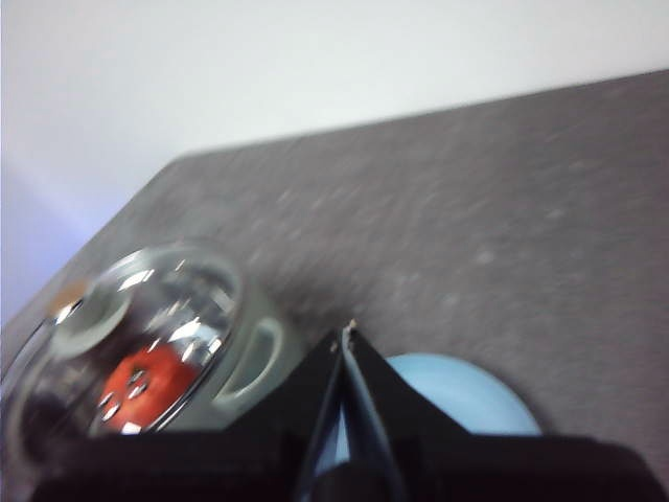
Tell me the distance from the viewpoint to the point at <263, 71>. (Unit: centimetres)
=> 83.8 cm
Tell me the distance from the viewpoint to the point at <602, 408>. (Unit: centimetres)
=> 34.1 cm
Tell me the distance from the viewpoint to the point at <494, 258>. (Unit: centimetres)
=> 48.0 cm
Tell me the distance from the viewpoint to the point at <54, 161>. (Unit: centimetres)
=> 127.3 cm
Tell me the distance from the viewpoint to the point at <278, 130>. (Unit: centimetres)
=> 92.3 cm
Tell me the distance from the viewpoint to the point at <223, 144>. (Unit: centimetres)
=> 100.9 cm
